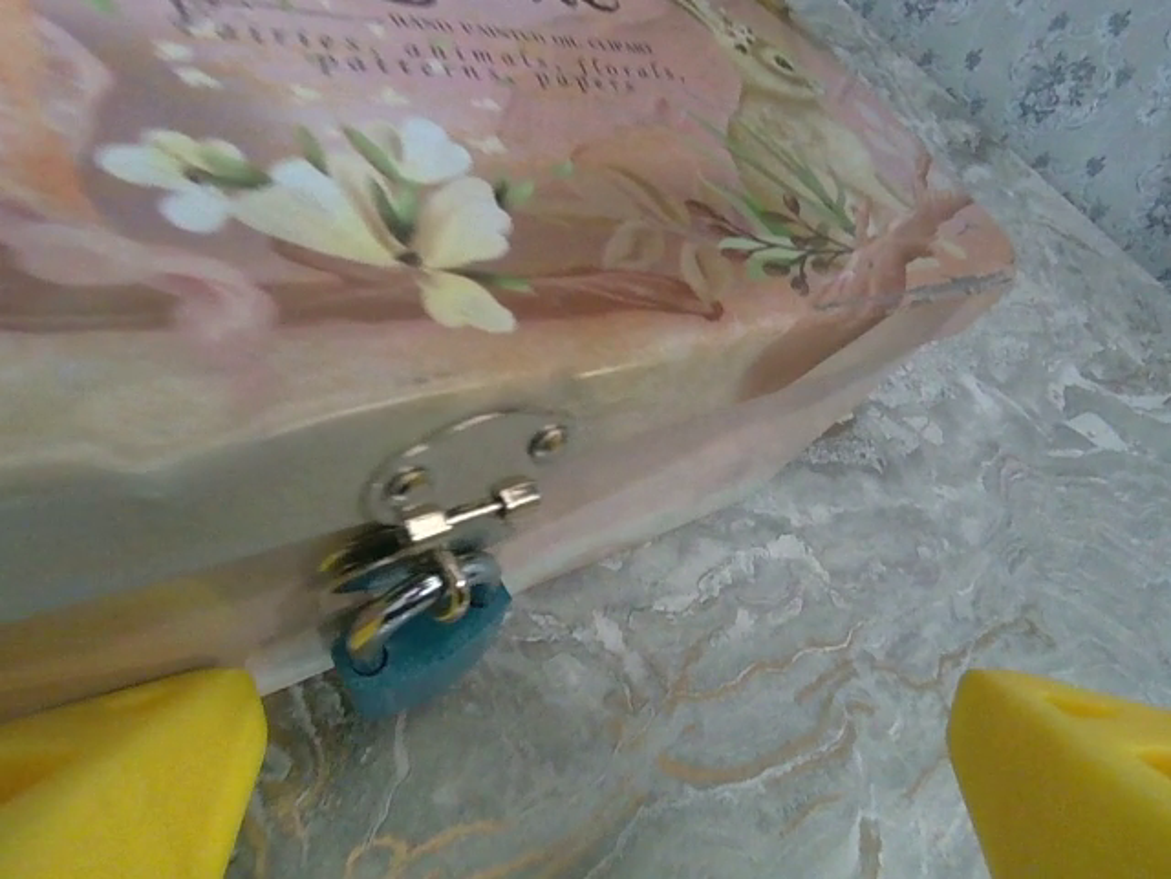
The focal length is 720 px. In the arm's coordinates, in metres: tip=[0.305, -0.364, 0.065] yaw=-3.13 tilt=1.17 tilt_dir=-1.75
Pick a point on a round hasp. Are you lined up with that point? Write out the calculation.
Round hasp: at (467, 477)
Going straight down, the gripper lands at: (496, 791)
Offset right in the image ≈ -0.027 m
Offset up in the image ≈ 0.011 m
Image right, in the arm's axes = (cos(yaw), sin(yaw)) = (cos(-3.13), sin(-3.13)) = (-1.000, -0.012)
Image up, in the arm's axes = (-sin(yaw), cos(yaw)) = (0.012, -1.000)
Move = offset right × image right + offset up × image up = -0.027 × (-1.000, -0.012) + 0.011 × (0.012, -1.000) = (0.027, -0.011) m
Target = tip + move = (0.305, -0.364) + (0.027, -0.011) = (0.332, -0.375) m
Distance to move = √(0.027² + (-0.011)²) = 0.029 m
Lined up (within 0.02 m)? 0.029 ≥ 0.02, so no
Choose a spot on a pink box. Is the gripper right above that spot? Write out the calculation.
Pink box: at (458, 202)
Going straight down, the gripper lands at: (496, 791)
Offset right in the image ≈ -0.036 m
Offset up in the image ≈ 0.036 m
Image right, in the arm's axes = (cos(yaw), sin(yaw)) = (cos(-3.13), sin(-3.13)) = (-1.000, -0.012)
Image up, in the arm's axes = (-sin(yaw), cos(yaw)) = (0.012, -1.000)
Move = offset right × image right + offset up × image up = -0.036 × (-1.000, -0.012) + 0.036 × (0.012, -1.000) = (0.036, -0.036) m
Target = tip + move = (0.305, -0.364) + (0.036, -0.036) = (0.341, -0.400) m
Distance to move = √(0.036² + (-0.036)²) = 0.051 m
Lined up (within 0.02 m)? 0.051 ≥ 0.02, so no
